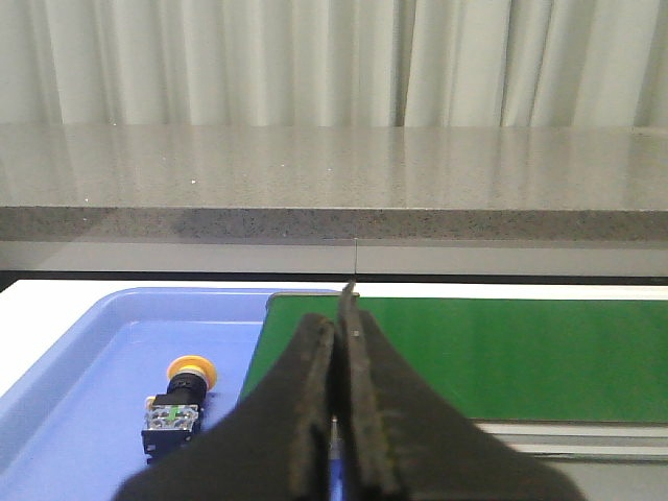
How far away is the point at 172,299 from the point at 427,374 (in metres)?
0.294

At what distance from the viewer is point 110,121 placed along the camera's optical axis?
4.043 feet

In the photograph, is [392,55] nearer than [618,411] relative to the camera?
No

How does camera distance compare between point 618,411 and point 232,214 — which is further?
point 232,214

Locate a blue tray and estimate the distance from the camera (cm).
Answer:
(72, 416), 39.7 cm

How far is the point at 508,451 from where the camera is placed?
0.219ft

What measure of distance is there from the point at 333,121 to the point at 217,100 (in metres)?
0.277

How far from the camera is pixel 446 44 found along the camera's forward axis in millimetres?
1128

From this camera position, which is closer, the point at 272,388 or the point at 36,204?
the point at 272,388

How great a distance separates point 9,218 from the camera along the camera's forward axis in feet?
1.995

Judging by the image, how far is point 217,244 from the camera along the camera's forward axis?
2.027 ft

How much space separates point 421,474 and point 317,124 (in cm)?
118.8

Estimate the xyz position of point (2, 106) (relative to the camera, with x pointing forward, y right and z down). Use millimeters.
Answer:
(1178, -759, -275)

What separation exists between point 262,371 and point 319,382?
286 millimetres

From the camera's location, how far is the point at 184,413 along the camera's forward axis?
36.0 centimetres

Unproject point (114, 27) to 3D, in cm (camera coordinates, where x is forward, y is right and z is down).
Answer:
(114.1, -48.8, -44.1)

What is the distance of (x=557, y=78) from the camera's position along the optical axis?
114.3 cm

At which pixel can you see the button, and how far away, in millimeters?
[176, 406], 366 millimeters

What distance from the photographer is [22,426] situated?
36.8cm
